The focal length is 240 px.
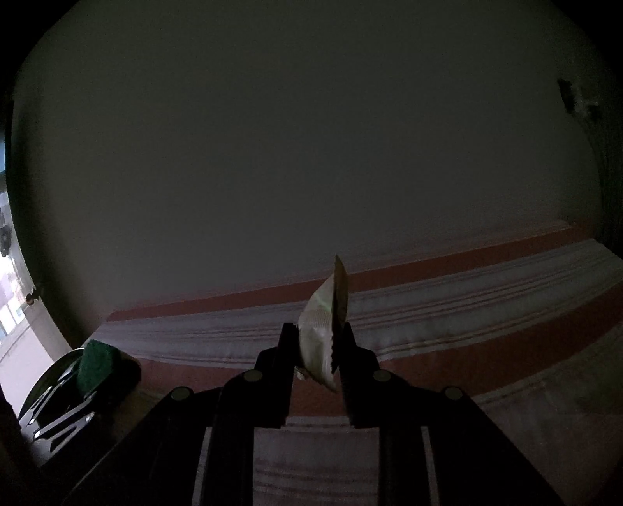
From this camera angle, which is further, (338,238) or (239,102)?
(338,238)

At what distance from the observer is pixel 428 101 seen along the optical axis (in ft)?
0.843

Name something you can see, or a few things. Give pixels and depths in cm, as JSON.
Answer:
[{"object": "white packet", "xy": [317, 335], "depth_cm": 9.7}]

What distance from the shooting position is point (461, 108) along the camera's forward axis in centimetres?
25.3

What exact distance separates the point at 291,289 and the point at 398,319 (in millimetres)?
202

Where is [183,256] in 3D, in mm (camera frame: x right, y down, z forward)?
(-264, -18, 443)

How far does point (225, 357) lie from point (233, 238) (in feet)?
0.697

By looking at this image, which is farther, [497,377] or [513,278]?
[513,278]

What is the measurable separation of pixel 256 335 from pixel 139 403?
8.10 inches

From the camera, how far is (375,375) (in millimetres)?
76

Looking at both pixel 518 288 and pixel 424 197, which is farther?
pixel 424 197

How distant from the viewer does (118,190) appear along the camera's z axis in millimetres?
366

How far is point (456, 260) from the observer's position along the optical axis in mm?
327

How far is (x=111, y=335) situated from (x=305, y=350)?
2.160 ft

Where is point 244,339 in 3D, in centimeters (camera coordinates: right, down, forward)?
(-9.4, 10.2, 31.0)

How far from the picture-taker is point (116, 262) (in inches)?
18.57

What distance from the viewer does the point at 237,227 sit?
39.9cm

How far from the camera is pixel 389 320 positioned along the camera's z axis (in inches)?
10.37
